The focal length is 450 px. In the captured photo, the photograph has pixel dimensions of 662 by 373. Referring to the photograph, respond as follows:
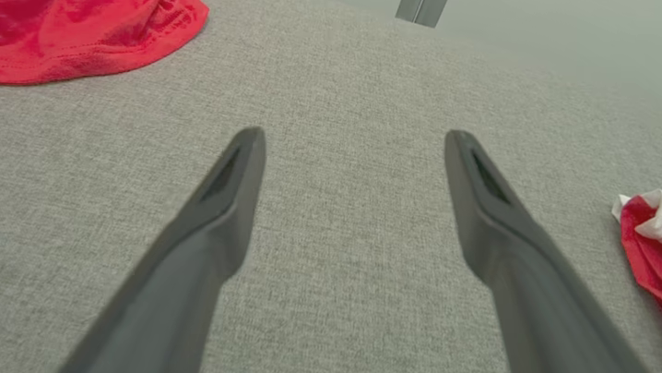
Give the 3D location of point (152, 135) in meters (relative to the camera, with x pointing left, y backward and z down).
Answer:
(0.090, -0.227, -0.026)

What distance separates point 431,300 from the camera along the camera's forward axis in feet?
0.67

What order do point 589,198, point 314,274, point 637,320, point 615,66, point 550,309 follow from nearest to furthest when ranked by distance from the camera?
point 550,309
point 314,274
point 637,320
point 589,198
point 615,66

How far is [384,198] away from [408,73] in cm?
13.3

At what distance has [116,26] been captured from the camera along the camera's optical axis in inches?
9.83

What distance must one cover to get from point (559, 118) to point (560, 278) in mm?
308

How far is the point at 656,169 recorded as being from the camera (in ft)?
1.04

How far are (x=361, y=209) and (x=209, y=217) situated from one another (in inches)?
5.93

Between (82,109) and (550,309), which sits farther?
(82,109)

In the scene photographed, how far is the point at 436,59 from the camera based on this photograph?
360 mm

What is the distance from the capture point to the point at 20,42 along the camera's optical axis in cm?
24.0

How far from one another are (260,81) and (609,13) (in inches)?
26.94

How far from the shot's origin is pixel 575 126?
0.33m

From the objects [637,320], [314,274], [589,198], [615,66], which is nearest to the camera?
[314,274]

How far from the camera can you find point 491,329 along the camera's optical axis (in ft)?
0.66

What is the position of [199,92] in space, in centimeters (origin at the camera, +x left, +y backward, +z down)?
(7.6, -25.6, -5.4)

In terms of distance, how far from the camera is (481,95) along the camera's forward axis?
1.083 feet

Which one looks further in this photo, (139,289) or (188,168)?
(188,168)

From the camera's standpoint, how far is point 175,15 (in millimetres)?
288

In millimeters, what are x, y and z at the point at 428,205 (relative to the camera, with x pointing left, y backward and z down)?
(-51, -238, 9)

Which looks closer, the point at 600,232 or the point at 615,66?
the point at 600,232

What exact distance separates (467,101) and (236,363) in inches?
9.22

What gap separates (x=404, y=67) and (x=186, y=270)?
0.952ft
